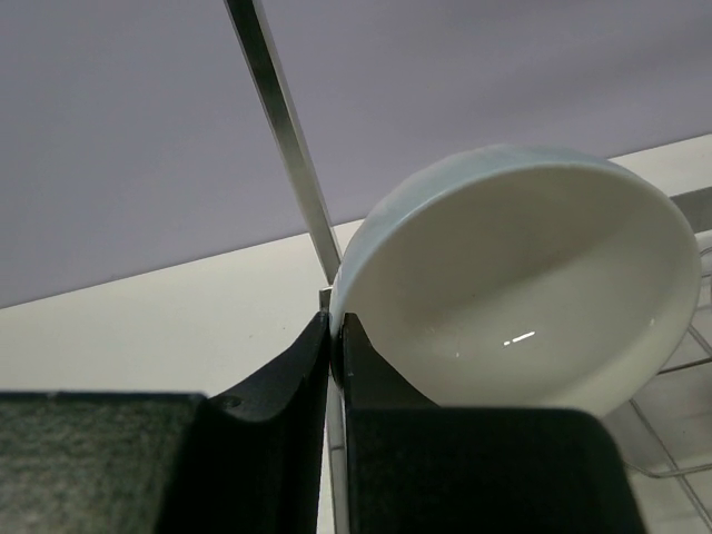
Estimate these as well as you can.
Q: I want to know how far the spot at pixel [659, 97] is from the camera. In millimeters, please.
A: 332
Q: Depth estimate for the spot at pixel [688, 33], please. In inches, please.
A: 11.9
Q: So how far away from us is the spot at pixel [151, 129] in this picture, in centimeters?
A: 31.8
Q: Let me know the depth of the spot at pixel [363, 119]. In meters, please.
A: 0.327
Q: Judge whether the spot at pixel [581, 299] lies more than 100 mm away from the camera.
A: yes
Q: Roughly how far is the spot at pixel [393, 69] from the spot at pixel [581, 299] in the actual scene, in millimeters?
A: 214
